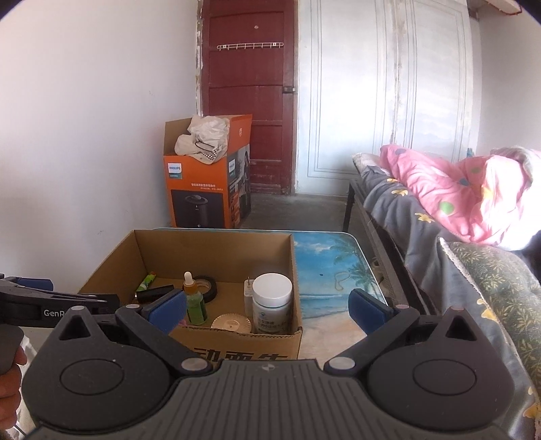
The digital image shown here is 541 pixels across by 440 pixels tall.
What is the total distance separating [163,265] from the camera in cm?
47.0

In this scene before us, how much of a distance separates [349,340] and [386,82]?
6.700ft

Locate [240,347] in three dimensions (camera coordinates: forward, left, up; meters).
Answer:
(0.260, 0.031, -0.130)

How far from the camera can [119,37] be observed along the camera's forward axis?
80.7cm

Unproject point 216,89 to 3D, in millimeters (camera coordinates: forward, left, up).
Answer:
(1845, 436, 1175)

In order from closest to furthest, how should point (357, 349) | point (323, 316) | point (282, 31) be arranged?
point (357, 349), point (323, 316), point (282, 31)

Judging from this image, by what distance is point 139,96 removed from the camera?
114.1cm

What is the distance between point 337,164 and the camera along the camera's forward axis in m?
2.028

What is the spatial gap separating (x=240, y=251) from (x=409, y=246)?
0.386 metres

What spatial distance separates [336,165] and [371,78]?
81.3 cm

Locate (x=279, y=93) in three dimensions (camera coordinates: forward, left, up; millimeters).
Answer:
(1810, -84, 1092)

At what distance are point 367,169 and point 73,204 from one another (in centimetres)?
125.7

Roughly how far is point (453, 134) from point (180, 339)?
2.477 m

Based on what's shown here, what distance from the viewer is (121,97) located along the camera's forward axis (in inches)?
39.03

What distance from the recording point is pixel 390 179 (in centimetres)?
88.5

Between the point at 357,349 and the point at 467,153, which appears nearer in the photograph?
the point at 357,349

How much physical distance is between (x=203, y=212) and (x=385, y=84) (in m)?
1.726

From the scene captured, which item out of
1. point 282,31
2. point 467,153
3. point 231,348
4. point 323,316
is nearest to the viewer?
point 231,348

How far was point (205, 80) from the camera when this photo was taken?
180.7cm

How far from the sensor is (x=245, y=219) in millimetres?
1789

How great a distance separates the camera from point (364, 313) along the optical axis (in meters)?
0.109

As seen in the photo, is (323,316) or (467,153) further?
(467,153)
